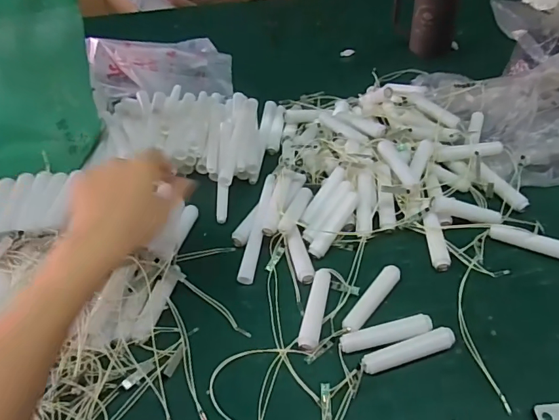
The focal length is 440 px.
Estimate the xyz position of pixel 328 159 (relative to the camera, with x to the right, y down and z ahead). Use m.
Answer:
(0.065, -0.067, 0.578)

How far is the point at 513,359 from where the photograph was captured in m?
0.401

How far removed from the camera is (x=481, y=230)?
51.3cm

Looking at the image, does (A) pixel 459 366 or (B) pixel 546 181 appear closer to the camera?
(A) pixel 459 366

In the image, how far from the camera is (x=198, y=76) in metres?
0.775

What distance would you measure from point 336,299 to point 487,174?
27.6 centimetres

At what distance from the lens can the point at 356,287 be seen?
0.463 metres

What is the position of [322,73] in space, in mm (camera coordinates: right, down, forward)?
(85, -266, 857)

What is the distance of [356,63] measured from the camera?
2.830ft

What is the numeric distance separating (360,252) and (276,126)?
0.270 metres

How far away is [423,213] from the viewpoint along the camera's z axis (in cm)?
51.6

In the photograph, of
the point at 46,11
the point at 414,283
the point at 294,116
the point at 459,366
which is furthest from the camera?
the point at 294,116

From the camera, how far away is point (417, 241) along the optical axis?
51.3cm

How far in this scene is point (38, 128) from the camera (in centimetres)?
58.0

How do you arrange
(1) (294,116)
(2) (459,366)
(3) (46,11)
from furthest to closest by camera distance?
(1) (294,116), (3) (46,11), (2) (459,366)

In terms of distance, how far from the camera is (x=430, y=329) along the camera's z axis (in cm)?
41.7

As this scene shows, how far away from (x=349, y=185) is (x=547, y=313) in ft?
0.831

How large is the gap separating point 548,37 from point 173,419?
0.711 m

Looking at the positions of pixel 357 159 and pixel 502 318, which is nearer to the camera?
pixel 502 318

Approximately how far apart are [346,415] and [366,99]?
1.533 feet

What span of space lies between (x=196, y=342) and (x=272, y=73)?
1.891 ft

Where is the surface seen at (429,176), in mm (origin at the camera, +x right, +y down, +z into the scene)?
(200, -45, 575)

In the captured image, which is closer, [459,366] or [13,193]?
[459,366]
